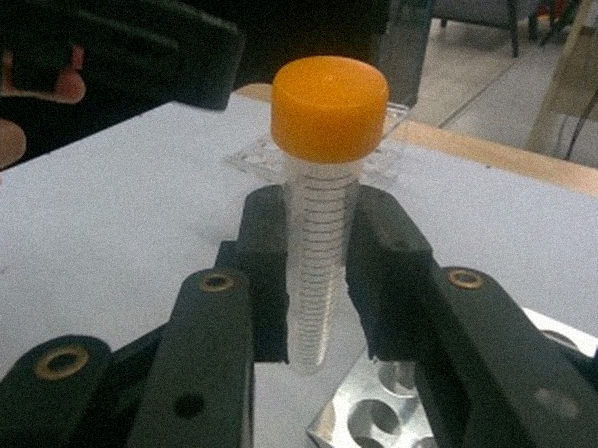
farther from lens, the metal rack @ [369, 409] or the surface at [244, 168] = surface at [244, 168]
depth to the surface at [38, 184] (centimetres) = 39.1
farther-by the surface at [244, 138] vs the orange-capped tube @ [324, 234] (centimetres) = 38.0
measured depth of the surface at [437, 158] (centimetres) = 43.2
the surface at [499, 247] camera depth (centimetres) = 32.3
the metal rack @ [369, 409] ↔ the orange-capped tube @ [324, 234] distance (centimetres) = 8.9
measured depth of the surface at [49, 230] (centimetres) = 33.6
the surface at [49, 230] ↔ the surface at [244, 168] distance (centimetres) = 18.6
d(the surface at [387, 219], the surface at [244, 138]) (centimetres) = 40.2
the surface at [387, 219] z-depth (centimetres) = 8.5
